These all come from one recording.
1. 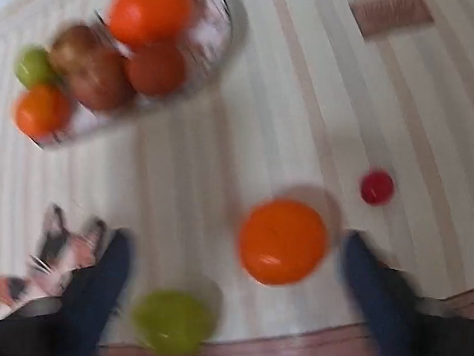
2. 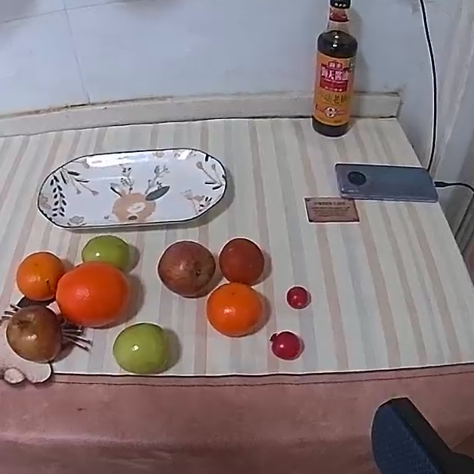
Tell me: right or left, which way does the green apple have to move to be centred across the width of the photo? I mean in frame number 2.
right

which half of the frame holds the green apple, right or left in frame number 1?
left

